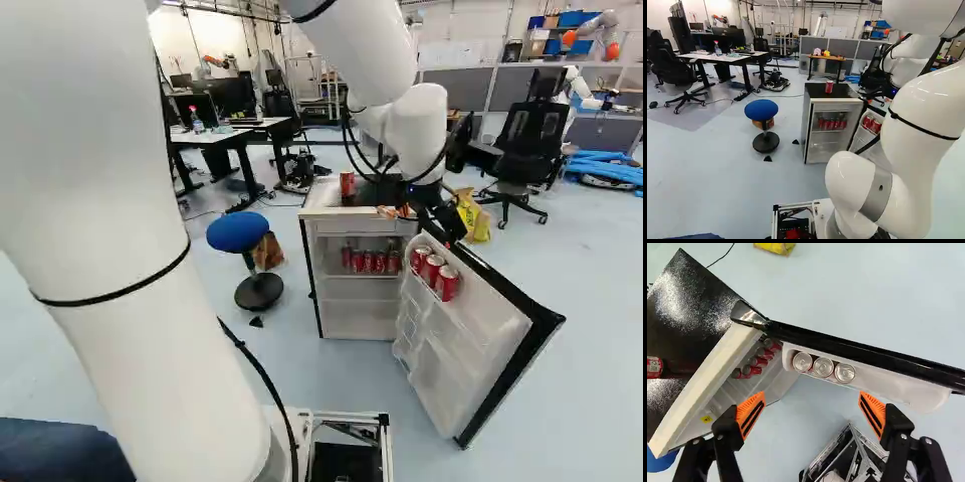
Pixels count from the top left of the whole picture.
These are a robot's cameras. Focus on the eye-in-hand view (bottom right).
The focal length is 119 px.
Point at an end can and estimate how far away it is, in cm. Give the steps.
Pixel: (845, 373)
Edge pixels: (834, 370), (854, 376)
Size in the image = √((854 − 834)² + (376 − 370)²) = 21 px
True size ≈ 5.4 cm
Distance = focal length × true size / size in the image = 119 × 5.4 / 21 = 30.6 cm
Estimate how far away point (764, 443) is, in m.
1.038
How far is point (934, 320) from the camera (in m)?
0.937
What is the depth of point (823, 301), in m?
1.078
